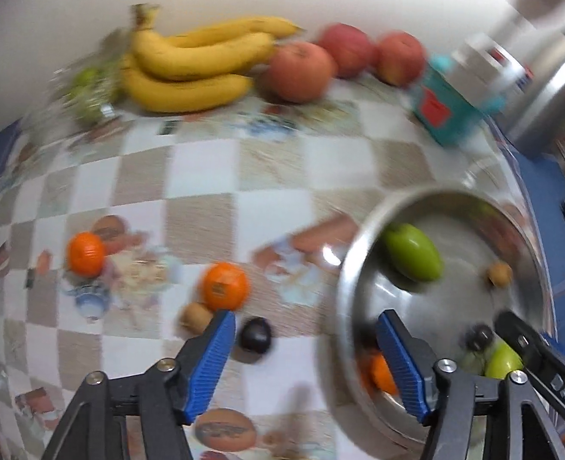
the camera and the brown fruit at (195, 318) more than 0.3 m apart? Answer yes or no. no
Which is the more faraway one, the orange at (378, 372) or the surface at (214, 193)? surface at (214, 193)
